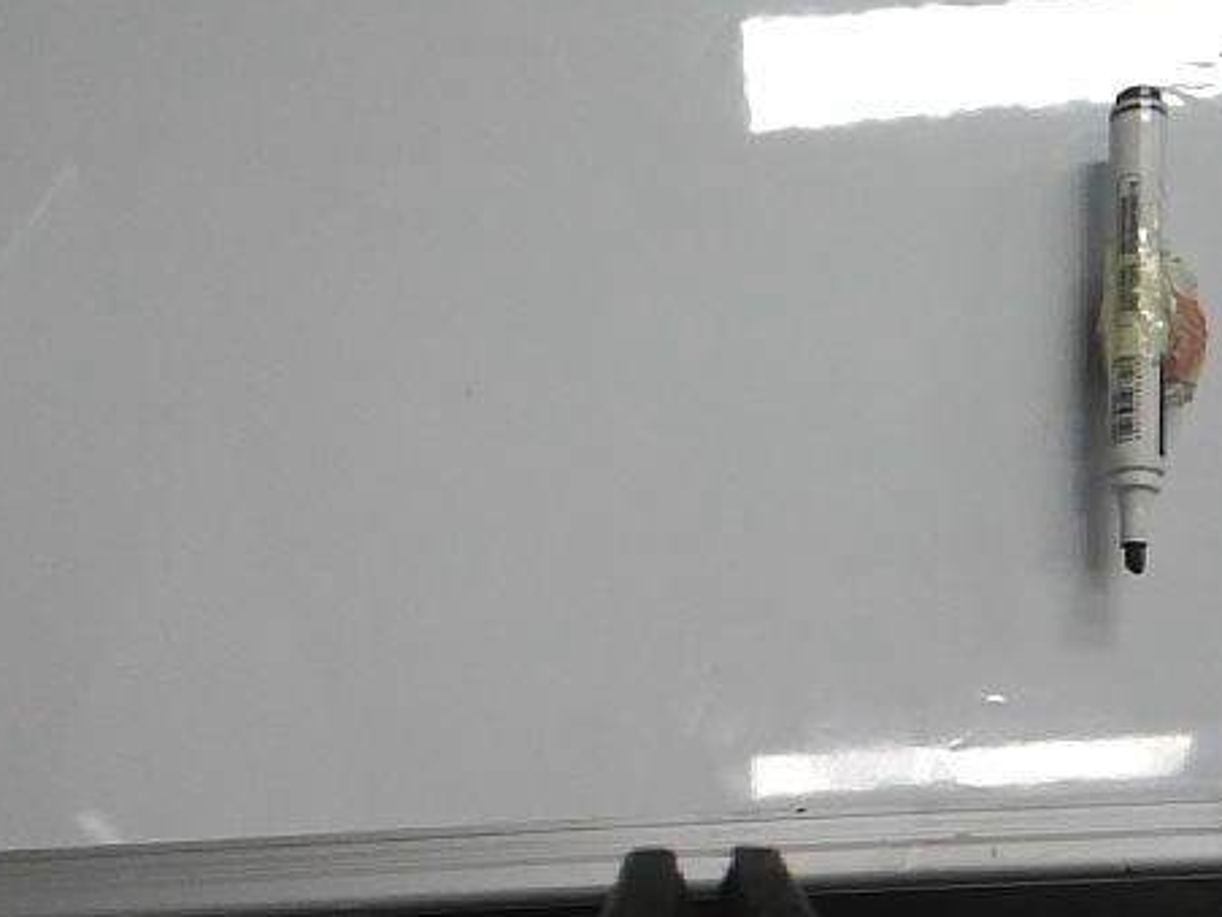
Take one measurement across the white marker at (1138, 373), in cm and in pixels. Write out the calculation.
Real size: about 13.4 cm
Endpoints: (1138, 87), (1138, 572)
Apparent size = 572 - 87 = 485 px
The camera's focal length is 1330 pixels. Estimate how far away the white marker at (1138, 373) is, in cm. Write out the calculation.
Distance = focal length * real size / apparent size = 1330 * 13.4 / 485 = 36.7 cm
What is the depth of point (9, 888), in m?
0.33
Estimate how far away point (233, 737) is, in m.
0.34
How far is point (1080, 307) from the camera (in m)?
0.38
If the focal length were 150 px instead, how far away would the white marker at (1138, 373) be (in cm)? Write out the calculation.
Distance = focal length * real size / apparent size = 150 * 13.4 / 485 = 4.1 cm
